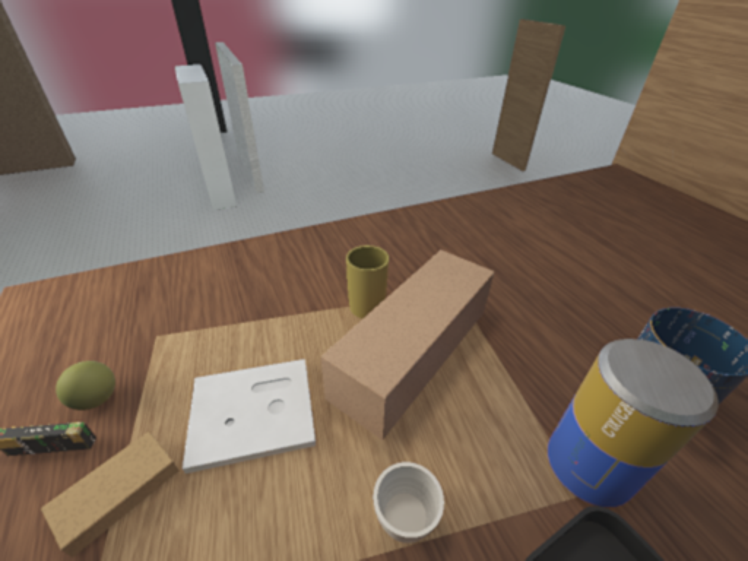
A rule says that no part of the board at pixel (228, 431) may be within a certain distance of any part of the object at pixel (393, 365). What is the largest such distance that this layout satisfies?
1.4 cm
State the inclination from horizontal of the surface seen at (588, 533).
0 deg
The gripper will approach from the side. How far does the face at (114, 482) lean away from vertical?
90 deg
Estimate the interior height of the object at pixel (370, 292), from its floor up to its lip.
6.4 cm
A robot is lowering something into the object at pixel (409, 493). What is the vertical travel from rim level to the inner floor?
3.1 cm
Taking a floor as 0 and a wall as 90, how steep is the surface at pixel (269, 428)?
0 deg
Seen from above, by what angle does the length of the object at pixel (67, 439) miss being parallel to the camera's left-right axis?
6 deg
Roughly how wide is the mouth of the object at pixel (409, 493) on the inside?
4.3 cm
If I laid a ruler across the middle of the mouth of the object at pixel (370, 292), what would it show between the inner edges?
4.2 cm
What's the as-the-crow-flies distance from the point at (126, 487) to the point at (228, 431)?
7.7 cm
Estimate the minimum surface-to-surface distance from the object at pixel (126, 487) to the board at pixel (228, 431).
0.5 cm
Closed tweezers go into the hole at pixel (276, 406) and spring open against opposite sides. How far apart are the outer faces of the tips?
1.6 cm
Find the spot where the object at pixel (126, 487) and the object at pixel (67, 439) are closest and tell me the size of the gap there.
3.4 cm
